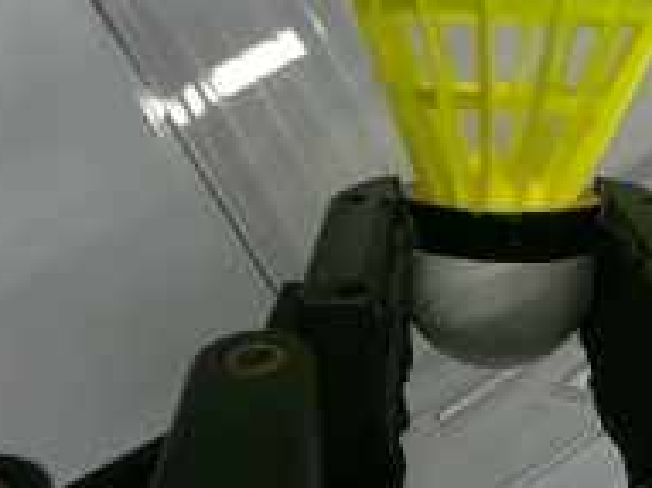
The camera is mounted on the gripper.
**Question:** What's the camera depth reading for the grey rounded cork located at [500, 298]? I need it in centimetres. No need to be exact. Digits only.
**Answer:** 9

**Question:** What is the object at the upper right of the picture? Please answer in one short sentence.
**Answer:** It is a shuttlecock with a yellow skirt.

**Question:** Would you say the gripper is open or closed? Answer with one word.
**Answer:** Closed

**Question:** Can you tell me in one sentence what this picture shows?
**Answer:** A dark robotic gripper holds a yellow shuttlecock with a grey rounded base, with a clear ridged plastic object and a pale surface behind it.

